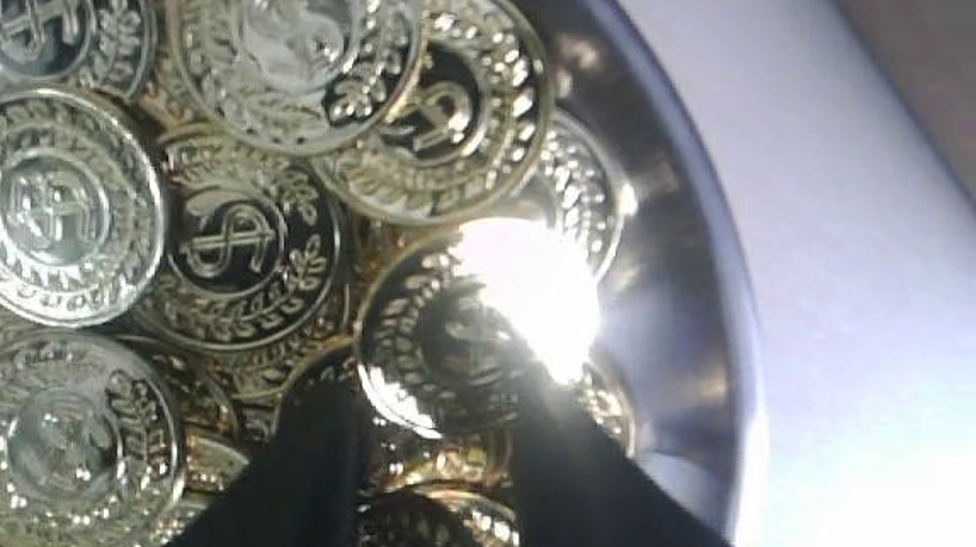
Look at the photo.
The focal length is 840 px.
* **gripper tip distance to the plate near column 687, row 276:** 4 cm
